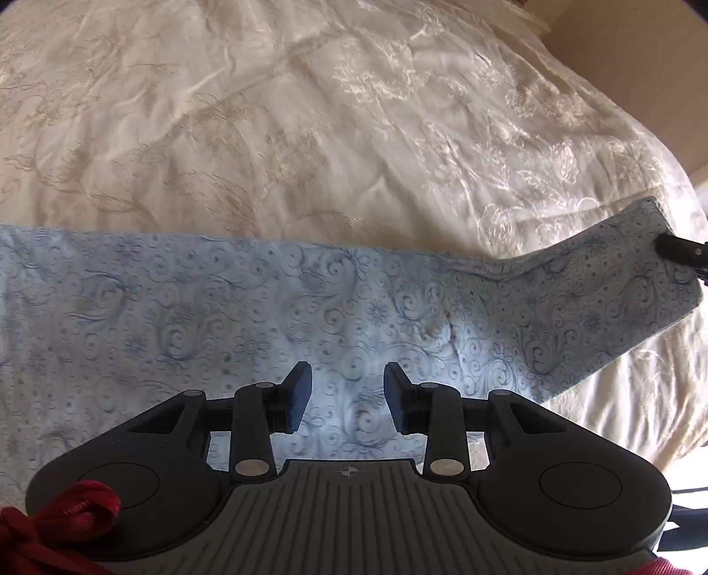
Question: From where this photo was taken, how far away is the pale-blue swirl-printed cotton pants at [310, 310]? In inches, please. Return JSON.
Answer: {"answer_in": 7.9}

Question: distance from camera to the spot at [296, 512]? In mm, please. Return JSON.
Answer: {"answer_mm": 49}

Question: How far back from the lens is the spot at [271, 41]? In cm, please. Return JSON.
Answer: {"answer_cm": 28.6}

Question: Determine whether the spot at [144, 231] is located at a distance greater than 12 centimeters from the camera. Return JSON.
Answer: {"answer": true}

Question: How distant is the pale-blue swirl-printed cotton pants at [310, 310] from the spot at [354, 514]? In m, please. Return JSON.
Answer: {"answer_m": 0.155}

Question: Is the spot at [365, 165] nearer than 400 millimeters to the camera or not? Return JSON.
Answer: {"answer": true}

